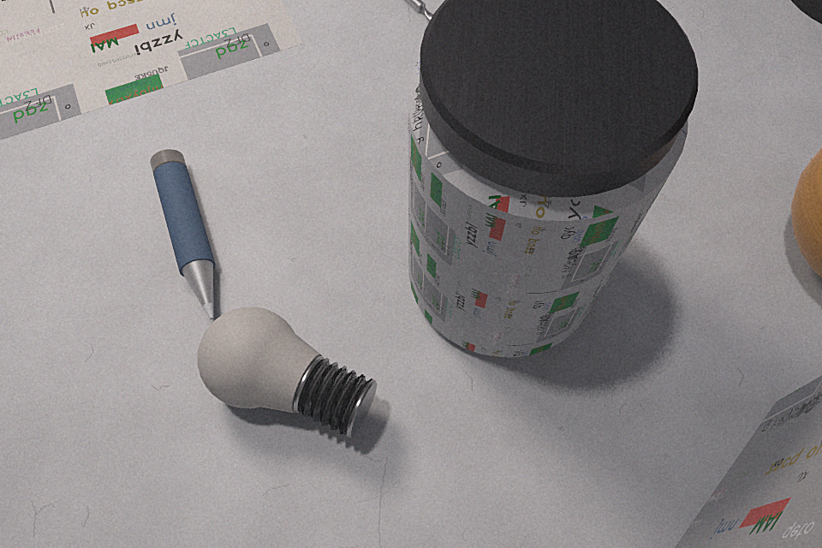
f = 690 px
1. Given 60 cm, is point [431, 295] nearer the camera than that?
yes
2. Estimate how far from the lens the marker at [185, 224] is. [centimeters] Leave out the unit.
32.2
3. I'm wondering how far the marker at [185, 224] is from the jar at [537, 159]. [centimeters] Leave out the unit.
19.6
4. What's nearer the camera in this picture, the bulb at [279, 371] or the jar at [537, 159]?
jar
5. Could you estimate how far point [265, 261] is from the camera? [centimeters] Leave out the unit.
33.2
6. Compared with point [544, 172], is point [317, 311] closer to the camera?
no
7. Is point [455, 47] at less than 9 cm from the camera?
no
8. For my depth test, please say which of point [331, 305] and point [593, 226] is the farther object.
point [331, 305]
